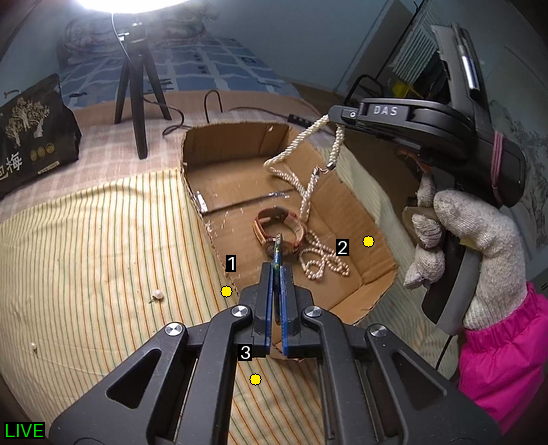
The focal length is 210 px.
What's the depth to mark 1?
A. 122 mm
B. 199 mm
B. 199 mm

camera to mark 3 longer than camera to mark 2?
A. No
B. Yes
A. No

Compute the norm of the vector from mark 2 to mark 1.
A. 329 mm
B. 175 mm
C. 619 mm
B. 175 mm

